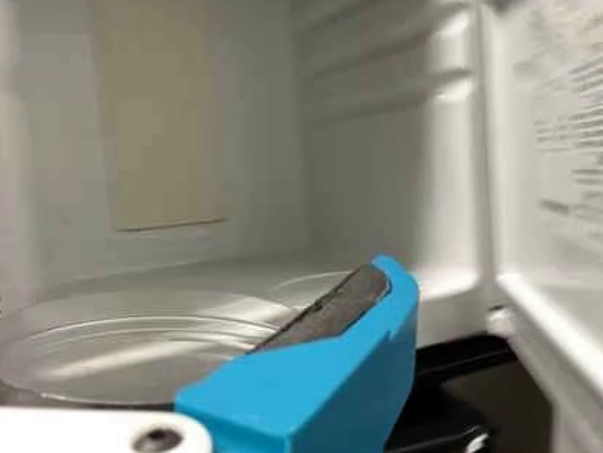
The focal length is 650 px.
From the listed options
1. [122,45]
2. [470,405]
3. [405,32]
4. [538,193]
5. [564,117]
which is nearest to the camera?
[564,117]

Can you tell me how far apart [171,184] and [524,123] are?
14.01 inches

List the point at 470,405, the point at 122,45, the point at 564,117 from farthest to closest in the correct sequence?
the point at 122,45 > the point at 470,405 > the point at 564,117

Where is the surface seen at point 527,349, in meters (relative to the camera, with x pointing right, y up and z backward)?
(0.123, -0.067, -0.348)

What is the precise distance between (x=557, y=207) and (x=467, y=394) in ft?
0.560

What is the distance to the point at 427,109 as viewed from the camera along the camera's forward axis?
45.1 centimetres

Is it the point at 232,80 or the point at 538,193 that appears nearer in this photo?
the point at 538,193

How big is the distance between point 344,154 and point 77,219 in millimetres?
235

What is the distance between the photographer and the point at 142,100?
23.13 inches

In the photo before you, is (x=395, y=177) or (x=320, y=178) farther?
(x=320, y=178)

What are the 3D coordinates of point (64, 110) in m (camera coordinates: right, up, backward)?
(-0.198, 0.097, -0.566)

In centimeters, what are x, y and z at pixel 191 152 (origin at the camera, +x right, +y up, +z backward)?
(-10.0, 6.8, -60.7)

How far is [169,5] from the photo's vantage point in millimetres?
588

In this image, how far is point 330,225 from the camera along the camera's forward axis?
0.609 meters

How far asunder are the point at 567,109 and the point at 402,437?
0.204 metres

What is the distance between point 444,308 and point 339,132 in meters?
0.223

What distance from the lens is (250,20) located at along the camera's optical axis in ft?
2.020

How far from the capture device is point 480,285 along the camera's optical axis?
1.379 ft

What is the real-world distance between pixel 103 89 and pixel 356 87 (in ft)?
0.714

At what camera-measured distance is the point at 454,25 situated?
414 mm

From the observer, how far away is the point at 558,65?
271 millimetres

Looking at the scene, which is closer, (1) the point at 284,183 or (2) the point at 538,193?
(2) the point at 538,193

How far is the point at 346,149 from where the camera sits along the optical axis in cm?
56.6
